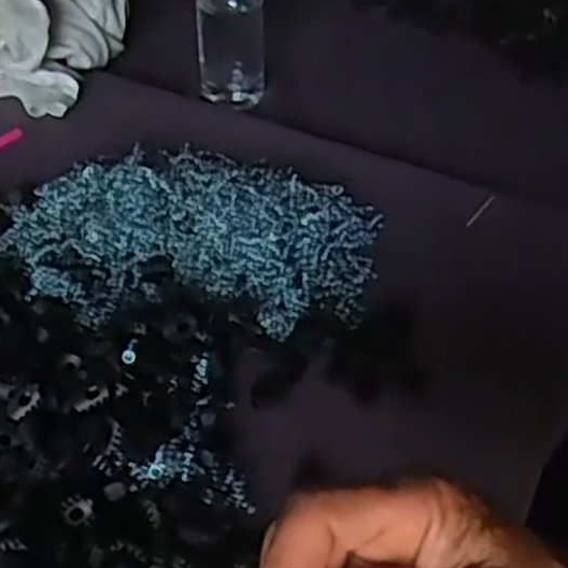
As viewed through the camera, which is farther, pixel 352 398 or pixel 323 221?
pixel 323 221

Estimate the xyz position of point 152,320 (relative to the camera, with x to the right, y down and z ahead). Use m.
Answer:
(-0.080, 0.022, 0.514)

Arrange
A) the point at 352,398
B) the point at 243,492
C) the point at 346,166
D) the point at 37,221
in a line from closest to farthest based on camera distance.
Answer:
the point at 243,492
the point at 352,398
the point at 37,221
the point at 346,166

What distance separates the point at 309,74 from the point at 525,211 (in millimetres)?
280

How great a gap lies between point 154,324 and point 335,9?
1.703ft

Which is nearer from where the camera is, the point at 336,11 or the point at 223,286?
the point at 223,286

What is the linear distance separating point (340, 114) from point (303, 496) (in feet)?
1.99

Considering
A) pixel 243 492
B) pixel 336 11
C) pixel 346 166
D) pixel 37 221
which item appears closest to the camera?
pixel 243 492

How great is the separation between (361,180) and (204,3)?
209 mm

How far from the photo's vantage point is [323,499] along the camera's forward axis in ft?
0.87

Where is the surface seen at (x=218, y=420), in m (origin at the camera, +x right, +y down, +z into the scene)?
(-0.038, 0.080, 0.499)

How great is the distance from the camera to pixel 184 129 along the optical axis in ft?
2.40

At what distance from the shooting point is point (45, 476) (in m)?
0.44

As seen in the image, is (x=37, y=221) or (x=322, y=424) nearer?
(x=322, y=424)

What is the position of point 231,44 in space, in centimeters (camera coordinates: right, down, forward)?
(-4.9, -22.5, 79.3)

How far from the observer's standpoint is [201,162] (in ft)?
2.21

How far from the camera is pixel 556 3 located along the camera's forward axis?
0.91 metres

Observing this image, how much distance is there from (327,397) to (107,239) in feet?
0.65

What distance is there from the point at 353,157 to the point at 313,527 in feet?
1.51

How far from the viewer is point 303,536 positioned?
0.852ft

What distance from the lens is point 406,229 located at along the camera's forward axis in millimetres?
648

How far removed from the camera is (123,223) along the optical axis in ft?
2.00

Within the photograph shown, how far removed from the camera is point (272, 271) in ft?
1.90
